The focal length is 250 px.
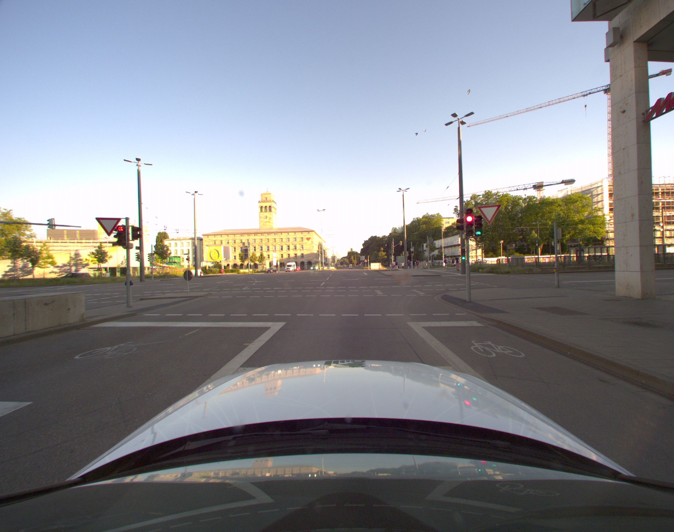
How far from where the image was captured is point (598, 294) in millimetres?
10228

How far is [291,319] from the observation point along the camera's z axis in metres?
7.16

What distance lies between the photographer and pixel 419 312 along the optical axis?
8.08 m

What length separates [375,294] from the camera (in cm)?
1242

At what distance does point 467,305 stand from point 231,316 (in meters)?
7.88

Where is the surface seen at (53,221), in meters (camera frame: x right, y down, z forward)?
(-24.26, -3.55, 21.26)

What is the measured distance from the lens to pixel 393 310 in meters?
8.44

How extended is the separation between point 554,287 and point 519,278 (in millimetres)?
5921

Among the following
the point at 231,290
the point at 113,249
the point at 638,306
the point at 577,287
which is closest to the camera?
the point at 638,306

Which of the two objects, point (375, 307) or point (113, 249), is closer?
point (375, 307)

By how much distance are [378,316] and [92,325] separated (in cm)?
760

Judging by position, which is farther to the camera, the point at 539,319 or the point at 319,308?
the point at 319,308

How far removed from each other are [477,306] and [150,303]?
1348 centimetres

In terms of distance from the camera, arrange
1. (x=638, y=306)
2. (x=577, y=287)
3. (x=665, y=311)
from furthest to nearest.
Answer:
(x=577, y=287)
(x=638, y=306)
(x=665, y=311)

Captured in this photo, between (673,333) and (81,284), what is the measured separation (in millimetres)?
43999

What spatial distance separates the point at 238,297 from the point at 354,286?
287 inches

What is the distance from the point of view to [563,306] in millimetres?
8109

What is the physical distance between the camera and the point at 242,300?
1105 cm

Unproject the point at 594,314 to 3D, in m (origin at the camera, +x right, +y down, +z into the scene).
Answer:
(7.06, 1.37, 7.05)

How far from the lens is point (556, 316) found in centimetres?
684

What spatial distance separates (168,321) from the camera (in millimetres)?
7034

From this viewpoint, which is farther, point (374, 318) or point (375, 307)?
point (375, 307)

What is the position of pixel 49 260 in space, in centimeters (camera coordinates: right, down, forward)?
(-6354, -95, 5486)
